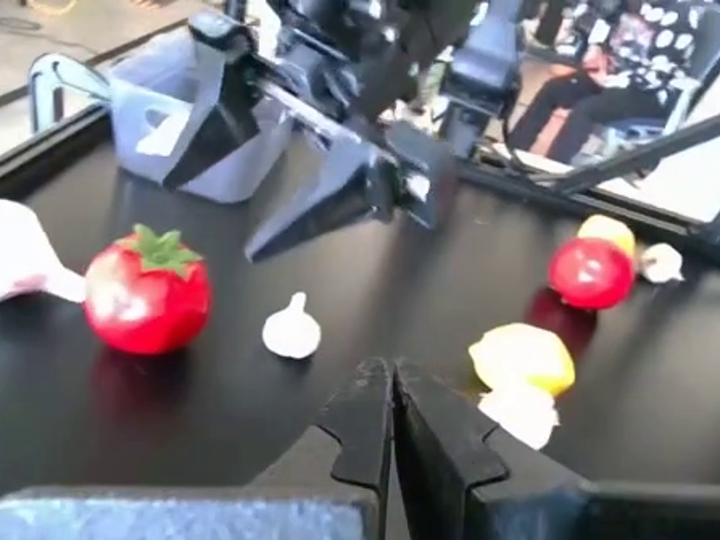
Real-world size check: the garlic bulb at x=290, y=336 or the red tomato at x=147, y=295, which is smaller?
The garlic bulb.

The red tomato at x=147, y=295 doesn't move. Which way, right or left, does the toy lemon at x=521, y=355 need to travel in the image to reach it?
Left.

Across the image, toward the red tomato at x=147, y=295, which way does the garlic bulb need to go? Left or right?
Left.

